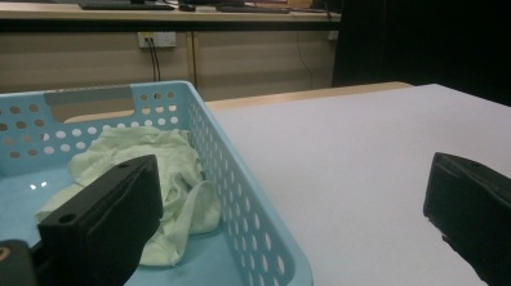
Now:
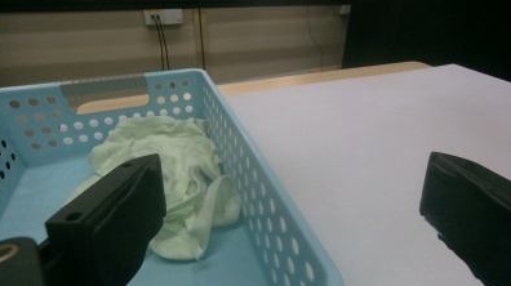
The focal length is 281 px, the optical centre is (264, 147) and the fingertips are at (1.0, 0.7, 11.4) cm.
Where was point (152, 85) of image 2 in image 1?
[138, 95]
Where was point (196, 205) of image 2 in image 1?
[176, 211]
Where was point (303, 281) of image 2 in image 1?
[275, 276]
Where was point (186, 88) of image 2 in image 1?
[171, 99]
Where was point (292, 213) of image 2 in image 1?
[265, 208]
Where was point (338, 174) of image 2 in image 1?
[323, 183]
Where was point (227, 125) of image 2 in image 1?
[209, 133]
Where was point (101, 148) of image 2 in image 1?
[82, 157]
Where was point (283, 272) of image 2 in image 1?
[258, 272]
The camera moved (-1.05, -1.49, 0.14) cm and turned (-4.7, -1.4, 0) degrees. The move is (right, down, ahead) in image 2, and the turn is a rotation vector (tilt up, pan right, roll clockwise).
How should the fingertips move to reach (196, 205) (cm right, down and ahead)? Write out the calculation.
In image 1: (176, 211)
Lens distortion: small
Without the rotation = (176, 211) rotated by (4.7, 1.4, 0) degrees = (185, 187)
Disparity in y = 187 - 205 = -18 px
Pixels from centre = 187 - 147 = 40 px
Depth = (focal length × move down - pixels from centre × move ahead) / disparity = (281 × (-1.49) - 40 × 0.14) / (-18) = (-418.69 - 5.6) / (-18) = -424.29 / (-18) = 23.6 cm
Right of the camera = (x - centre x) × depth / focal length = (196 - 264) × 23.6 / 281 = -5.7 cm
Down from the camera = (y - centre y) × depth / focal length = (205 - 147) × 23.6 / 281 = 4.9 cm
Offset = (right, down, depth) - fingertips = (-5.7, 4.9, 23.6) - (1.0, 0.7, 11.4) = (-6.7, 4.2, 12.2) cm
Between the fingers? no
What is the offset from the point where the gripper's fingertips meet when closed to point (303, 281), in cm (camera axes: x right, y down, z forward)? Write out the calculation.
In image 1: (275, 276)
Lens distortion: small
Without the rotation = (275, 276) rotated by (4.7, 1.4, 0) degrees = (281, 249)
Disparity in y = 249 - 281 = -32 px
Pixels from centre = 249 - 147 = 102 px
Depth = (focal length × move down - pixels from centre × move ahead) / disparity = (281 × (-1.49) - 102 × 0.14) / (-32) = (-418.69 - 14.28) / (-32) = -432.97 / (-32) = 13.5 cm
Right of the camera = (x - centre x) × depth / focal length = (303 - 264) × 13.5 / 281 = 1.9 cm
Down from the camera = (y - centre y) × depth / focal length = (281 - 147) × 13.5 / 281 = 6.4 cm
Offset = (right, down, depth) - fingertips = (1.9, 6.4, 13.5) - (1.0, 0.7, 11.4) = (0.9, 5.7, 2.1) cm
Between the fingers? no
